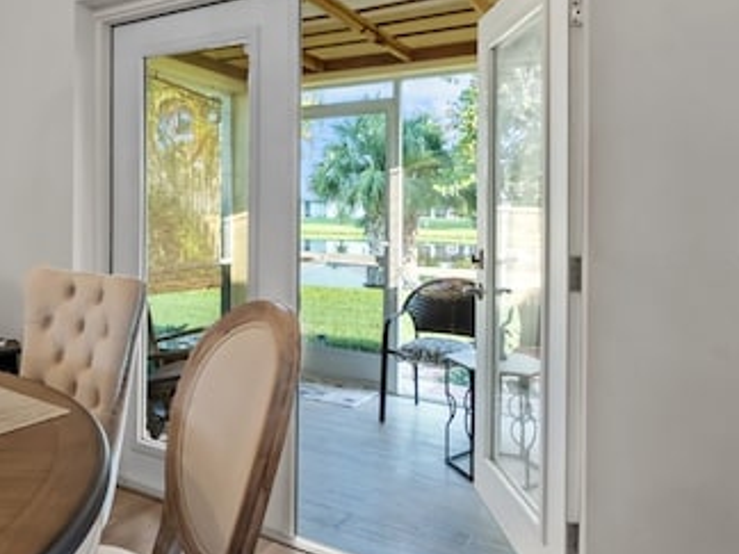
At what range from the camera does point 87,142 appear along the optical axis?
254cm

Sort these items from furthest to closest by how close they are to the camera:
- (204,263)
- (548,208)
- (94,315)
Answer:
(204,263)
(548,208)
(94,315)

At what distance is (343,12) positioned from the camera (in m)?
3.44

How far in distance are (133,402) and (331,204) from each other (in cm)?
253

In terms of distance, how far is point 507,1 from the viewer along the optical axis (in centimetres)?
228

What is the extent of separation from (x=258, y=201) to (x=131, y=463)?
1343 mm

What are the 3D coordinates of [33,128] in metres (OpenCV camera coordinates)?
(-1.60, -0.70, 2.57)

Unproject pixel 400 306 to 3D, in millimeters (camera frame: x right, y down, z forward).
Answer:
(176, 193, 4677)

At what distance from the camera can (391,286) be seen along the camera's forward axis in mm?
4697

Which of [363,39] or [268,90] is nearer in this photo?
[268,90]

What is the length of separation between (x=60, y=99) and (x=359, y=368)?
10.0 ft

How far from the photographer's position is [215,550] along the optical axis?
40.7 inches

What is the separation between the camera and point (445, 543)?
247 centimetres

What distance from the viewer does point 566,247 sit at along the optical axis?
1.97m

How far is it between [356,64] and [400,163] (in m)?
0.85

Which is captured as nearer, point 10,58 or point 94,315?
point 94,315

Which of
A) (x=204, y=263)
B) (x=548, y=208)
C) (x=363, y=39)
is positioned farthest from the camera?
(x=363, y=39)

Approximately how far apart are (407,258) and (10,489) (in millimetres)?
3998

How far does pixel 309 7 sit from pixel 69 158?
5.45 ft

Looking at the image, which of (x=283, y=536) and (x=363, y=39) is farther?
(x=363, y=39)

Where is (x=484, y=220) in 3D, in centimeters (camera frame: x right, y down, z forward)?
(43, -25, 261)

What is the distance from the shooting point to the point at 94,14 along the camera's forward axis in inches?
98.3

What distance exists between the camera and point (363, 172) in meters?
4.72
